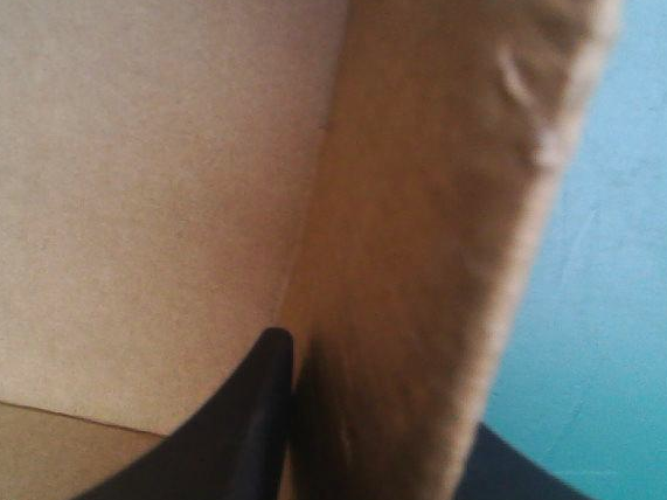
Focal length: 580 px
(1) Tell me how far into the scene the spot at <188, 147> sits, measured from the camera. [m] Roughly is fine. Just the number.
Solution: 0.17
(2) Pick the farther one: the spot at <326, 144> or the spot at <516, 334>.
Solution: spot at <516, 334>
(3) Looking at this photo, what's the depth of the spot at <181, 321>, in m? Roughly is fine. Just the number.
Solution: 0.19
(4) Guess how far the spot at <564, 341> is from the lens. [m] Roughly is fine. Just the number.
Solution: 0.18
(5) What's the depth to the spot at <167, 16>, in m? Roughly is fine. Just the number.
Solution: 0.16
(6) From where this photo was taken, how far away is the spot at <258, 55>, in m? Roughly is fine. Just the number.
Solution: 0.16
